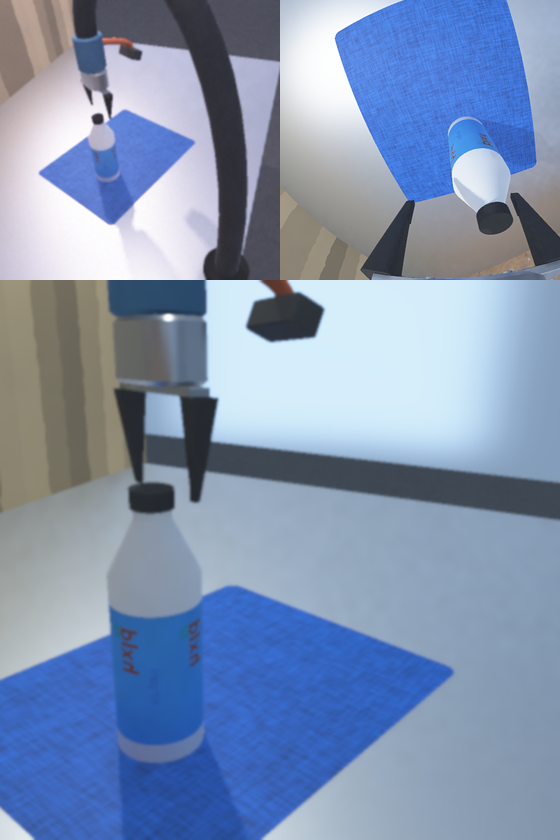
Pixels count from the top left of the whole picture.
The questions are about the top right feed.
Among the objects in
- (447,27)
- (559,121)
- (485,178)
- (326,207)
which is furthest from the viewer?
(326,207)

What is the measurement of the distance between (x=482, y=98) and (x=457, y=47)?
92 millimetres

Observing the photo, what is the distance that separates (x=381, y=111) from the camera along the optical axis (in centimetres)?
30.2

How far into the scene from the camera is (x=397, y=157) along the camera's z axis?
1.103 feet

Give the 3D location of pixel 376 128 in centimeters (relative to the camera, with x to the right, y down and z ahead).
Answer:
(-7.8, -1.9, 31.7)

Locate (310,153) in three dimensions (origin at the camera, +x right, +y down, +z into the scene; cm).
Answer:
(-25.0, 3.0, 35.9)

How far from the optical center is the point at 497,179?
0.152 metres

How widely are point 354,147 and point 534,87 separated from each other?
13.76 inches

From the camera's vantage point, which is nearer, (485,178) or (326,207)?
(485,178)

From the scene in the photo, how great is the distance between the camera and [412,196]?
374 millimetres

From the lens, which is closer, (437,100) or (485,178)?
(485,178)

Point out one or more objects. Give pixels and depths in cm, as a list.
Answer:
- bottle (479, 175): 15.7 cm

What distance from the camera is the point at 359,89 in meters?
0.289

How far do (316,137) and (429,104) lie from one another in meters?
0.247

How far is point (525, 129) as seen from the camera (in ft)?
0.938

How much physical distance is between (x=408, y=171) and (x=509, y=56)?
276 millimetres

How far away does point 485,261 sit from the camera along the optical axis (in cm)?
48.9

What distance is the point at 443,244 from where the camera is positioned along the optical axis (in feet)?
1.467
